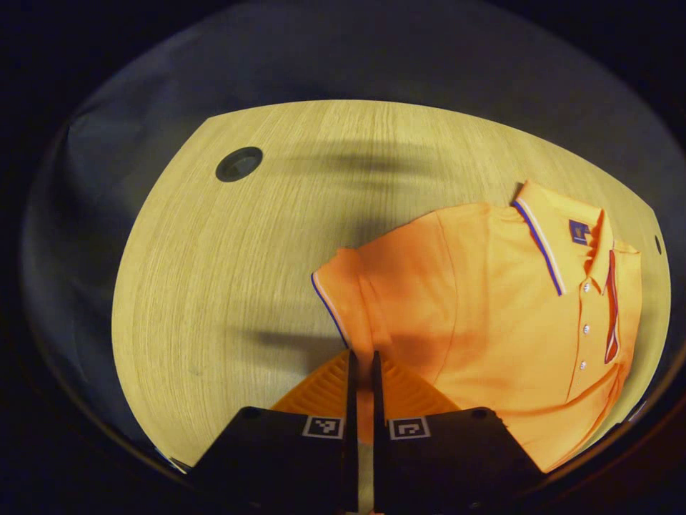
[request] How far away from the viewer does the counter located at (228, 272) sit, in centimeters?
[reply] 17.5 cm
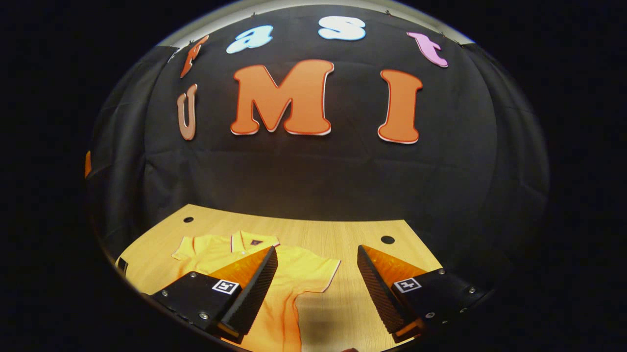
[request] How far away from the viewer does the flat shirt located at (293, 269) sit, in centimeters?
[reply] 34.4 cm
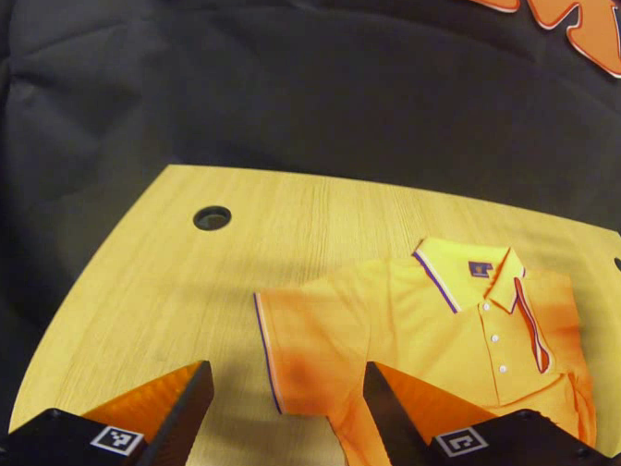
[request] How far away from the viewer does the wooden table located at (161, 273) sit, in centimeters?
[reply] 33.1 cm
